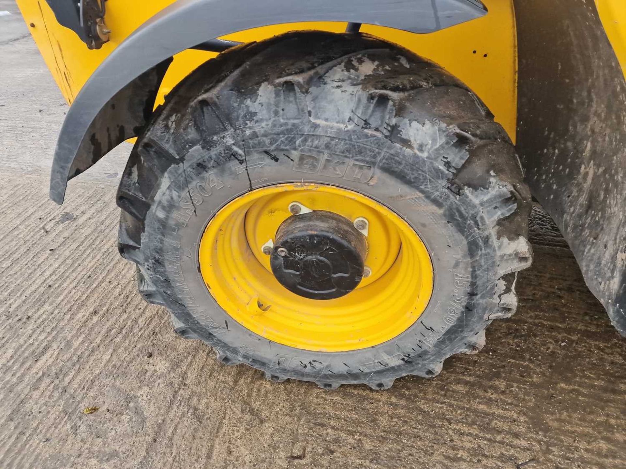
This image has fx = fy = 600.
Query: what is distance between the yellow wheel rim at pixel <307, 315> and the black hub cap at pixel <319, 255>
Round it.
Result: ~9 inches
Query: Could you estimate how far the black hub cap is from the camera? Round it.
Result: ~45 inches
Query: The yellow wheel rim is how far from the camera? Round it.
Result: ~52 inches
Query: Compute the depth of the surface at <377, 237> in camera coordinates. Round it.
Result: ~48 inches
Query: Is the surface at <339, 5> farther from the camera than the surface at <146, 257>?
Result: no
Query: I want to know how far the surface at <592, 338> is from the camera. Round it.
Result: ~57 inches
